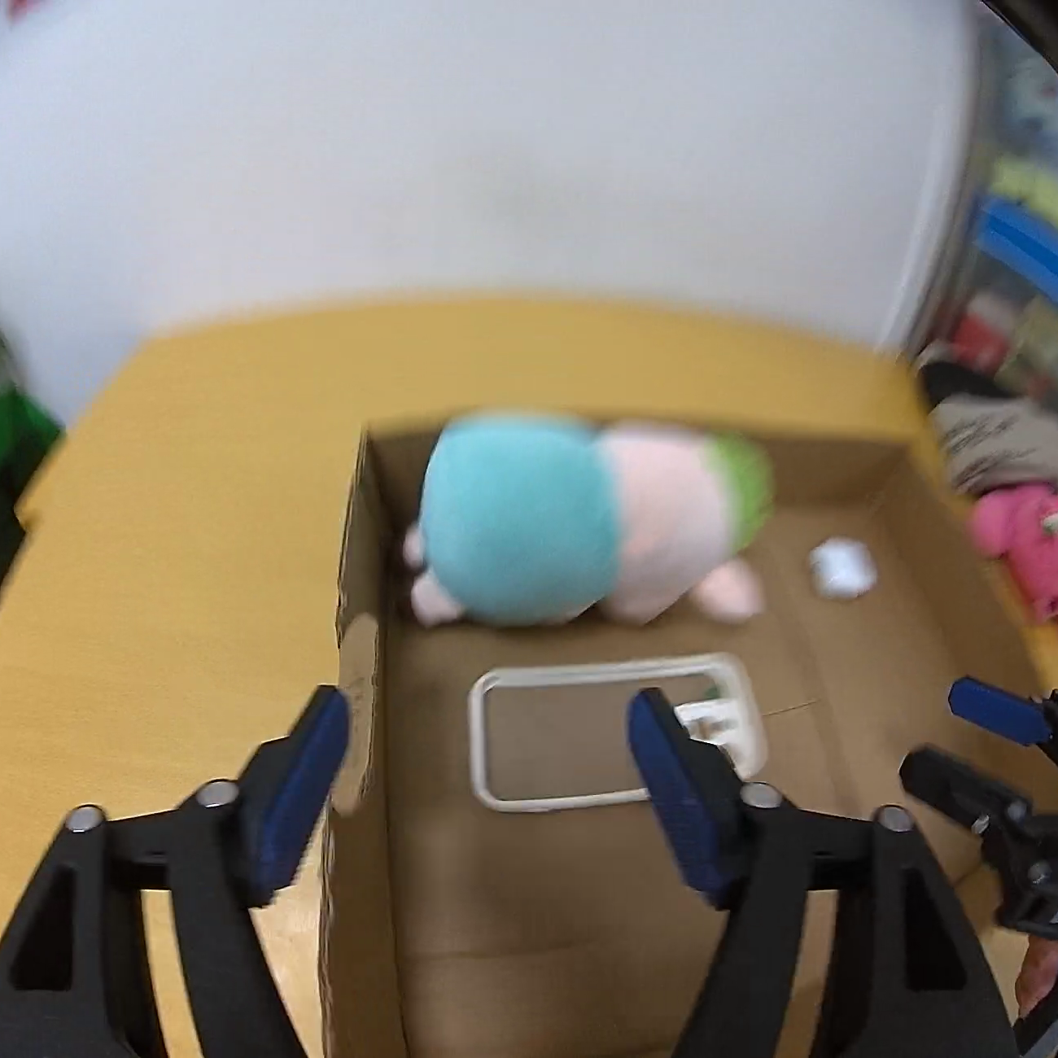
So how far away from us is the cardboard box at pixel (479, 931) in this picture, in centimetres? 18.2 centimetres, roughly.
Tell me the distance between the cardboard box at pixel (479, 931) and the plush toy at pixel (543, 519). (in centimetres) About 19.6 centimetres apart.
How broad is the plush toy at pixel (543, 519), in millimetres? Best guess: 98 millimetres.
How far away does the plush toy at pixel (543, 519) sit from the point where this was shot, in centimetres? Around 23.1 centimetres.
